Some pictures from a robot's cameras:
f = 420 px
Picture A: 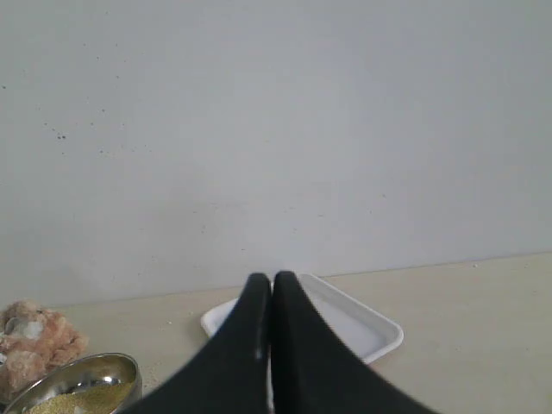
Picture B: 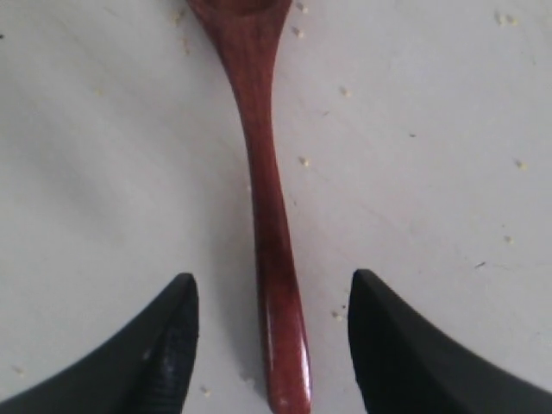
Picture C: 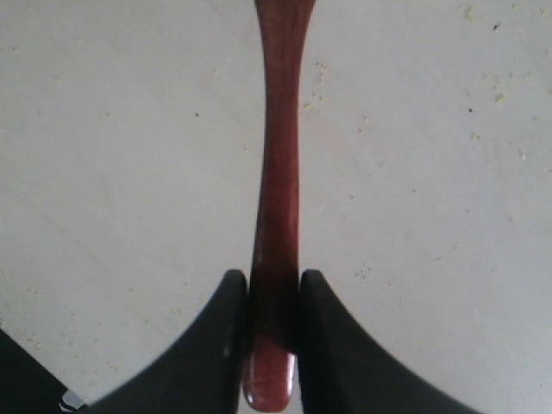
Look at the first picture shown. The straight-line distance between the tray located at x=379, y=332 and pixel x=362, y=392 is 50.5 centimeters.
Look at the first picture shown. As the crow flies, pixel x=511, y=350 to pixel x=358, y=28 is 42.8 centimeters.
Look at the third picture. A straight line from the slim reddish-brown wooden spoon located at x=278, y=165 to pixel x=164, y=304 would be 19.8 centimeters long.
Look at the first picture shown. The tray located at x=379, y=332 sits 53.2 centimeters from the camera.
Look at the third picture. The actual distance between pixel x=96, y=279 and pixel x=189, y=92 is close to 13.2 centimeters.
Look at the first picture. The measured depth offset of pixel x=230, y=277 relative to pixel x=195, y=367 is 65.9 centimeters.
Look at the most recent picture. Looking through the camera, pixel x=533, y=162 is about 24.1 centimeters away.
